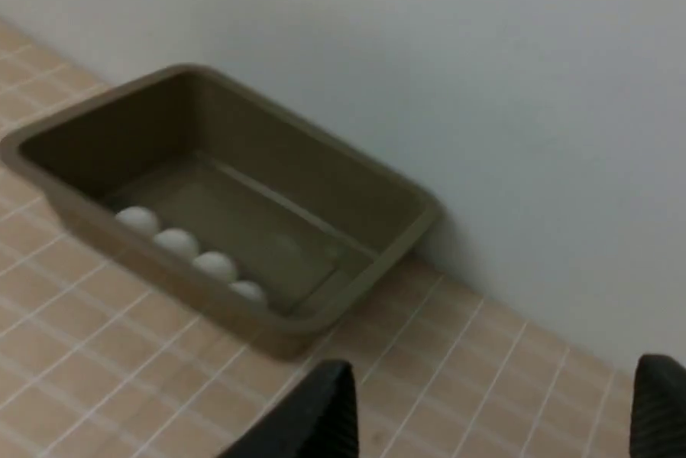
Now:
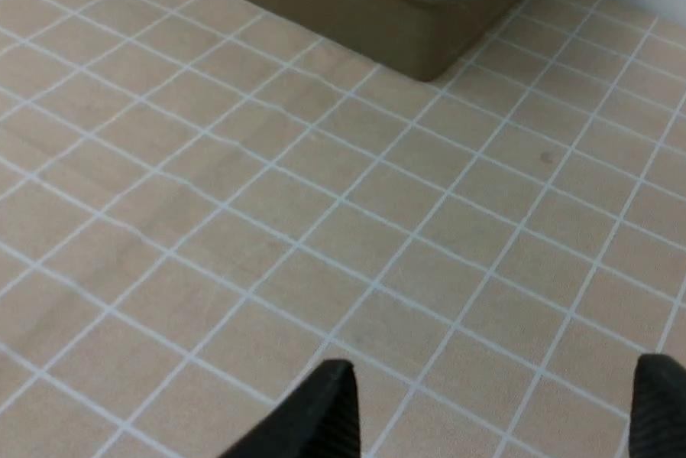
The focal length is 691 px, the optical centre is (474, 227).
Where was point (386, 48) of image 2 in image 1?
[254, 337]
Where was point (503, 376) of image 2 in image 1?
out of view
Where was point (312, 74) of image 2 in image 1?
[187, 354]
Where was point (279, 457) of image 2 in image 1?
on the gripper
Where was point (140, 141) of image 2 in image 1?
[29, 427]
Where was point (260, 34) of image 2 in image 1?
[147, 311]
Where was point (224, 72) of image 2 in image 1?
[110, 352]
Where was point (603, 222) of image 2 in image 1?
out of view
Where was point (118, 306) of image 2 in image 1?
out of view
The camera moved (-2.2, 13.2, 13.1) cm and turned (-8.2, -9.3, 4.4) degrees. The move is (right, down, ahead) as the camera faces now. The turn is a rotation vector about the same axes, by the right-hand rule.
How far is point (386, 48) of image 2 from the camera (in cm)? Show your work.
Match in image 1: (254, 337)
Lens distortion: small
Without the rotation = (254, 337) rotated by (8.2, 9.3, -4.4) degrees = (379, 246)
Disparity in y = 246 - 48 = 198 px
Pixels from centre = 246 - 227 = 19 px
Depth = (focal length · move down - pixels from centre · move ahead) / disparity = (691 · 13.2 - 19 · 13.1) / 198 = (9121.2 - 248.9) / 198 = 8872.3 / 198 = 44.8 cm
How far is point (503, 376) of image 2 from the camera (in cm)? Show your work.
Match in image 1: out of view, so can't triangulate
Depth ≈ 32.9 cm
